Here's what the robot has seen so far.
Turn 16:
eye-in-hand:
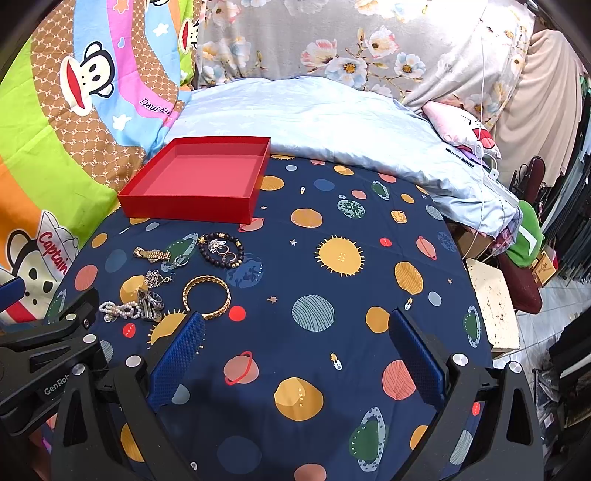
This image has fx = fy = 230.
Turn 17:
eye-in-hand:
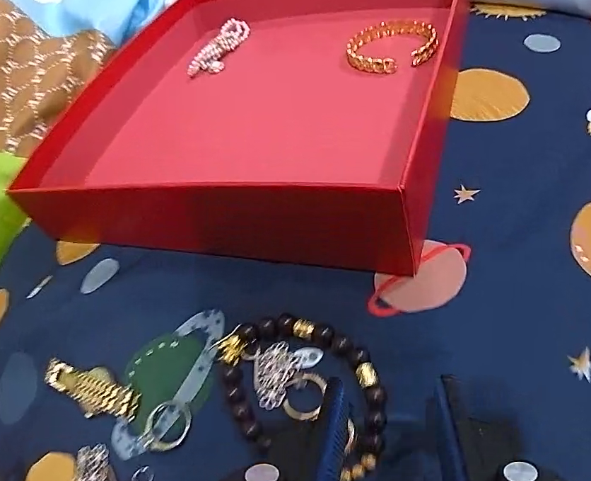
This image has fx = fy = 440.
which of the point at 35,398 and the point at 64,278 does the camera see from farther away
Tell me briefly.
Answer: That's the point at 64,278.
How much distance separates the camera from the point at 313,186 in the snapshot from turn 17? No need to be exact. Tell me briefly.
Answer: Approximately 14 centimeters.
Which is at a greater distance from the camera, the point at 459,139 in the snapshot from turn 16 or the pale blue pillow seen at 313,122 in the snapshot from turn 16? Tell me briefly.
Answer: The point at 459,139 in the snapshot from turn 16 is more distant.
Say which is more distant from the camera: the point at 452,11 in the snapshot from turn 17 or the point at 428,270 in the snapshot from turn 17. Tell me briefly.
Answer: Looks like the point at 452,11 in the snapshot from turn 17.
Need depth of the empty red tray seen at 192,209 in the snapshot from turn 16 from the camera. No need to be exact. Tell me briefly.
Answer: It's roughly 31 centimeters from the lens.
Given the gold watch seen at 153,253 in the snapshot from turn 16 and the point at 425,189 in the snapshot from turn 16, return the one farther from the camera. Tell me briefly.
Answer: I'd go with the point at 425,189 in the snapshot from turn 16.
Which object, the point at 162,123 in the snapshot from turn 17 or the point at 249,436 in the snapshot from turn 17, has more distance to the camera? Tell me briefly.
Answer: The point at 162,123 in the snapshot from turn 17 is further.
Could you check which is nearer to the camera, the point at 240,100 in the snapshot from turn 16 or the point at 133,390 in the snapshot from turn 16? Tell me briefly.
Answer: The point at 133,390 in the snapshot from turn 16 is closer.
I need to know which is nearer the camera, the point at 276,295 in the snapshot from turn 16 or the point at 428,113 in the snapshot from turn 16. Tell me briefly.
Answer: The closer one is the point at 276,295 in the snapshot from turn 16.
